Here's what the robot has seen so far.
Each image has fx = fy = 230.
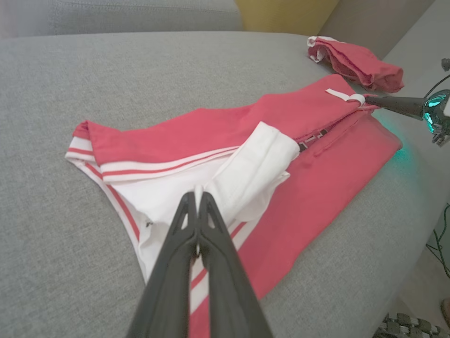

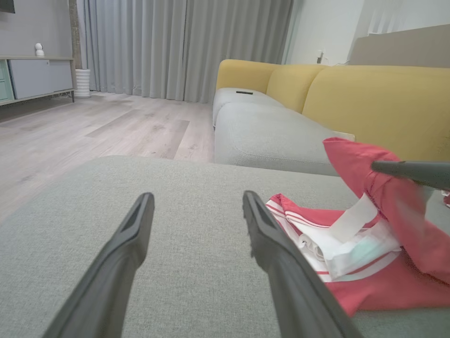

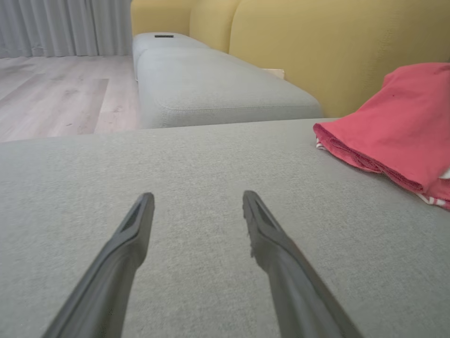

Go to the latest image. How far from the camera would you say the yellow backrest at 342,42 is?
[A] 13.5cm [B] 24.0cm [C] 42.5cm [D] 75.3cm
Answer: D
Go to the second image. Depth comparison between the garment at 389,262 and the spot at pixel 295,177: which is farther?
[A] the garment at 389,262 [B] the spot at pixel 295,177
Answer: B
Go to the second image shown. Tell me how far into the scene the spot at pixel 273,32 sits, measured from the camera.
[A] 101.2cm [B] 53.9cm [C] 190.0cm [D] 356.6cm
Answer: D
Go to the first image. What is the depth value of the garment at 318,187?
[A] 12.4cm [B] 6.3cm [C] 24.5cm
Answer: C
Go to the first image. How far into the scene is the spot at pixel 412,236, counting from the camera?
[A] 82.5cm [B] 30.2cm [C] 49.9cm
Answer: B
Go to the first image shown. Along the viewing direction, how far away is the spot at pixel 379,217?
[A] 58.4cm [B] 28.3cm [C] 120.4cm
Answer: B
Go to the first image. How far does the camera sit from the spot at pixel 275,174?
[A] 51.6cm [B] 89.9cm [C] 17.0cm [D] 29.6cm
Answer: C
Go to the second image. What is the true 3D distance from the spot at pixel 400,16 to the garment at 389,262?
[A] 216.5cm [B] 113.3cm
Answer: A
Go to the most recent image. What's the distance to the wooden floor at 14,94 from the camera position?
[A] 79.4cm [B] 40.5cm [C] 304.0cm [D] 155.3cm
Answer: D
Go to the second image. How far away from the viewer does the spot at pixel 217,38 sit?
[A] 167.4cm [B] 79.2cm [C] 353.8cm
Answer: C
